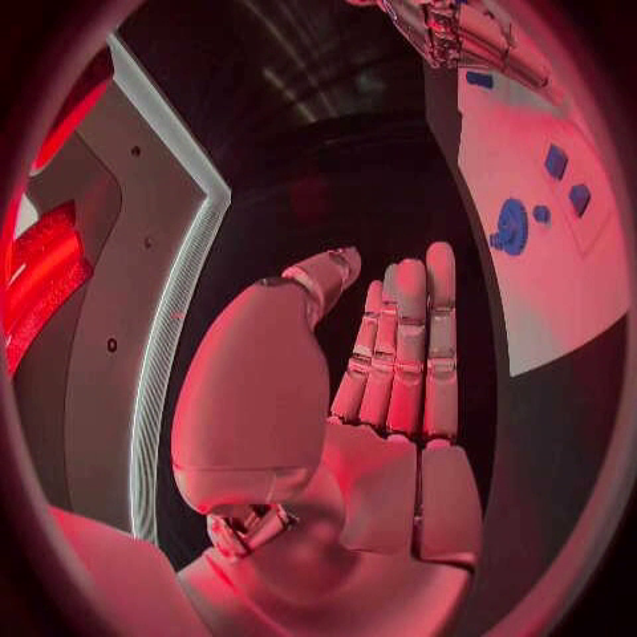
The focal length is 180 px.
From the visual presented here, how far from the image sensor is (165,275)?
114.0 cm

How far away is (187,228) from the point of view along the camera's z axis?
1.307 meters

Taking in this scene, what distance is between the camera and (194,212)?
4.427 ft

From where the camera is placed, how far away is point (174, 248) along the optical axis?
3.947 ft

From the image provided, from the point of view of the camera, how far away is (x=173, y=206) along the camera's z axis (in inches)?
44.78

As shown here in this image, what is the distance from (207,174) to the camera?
140.3 cm

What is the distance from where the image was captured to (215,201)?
1538 millimetres

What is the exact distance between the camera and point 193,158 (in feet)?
3.979

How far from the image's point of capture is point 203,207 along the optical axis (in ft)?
4.676
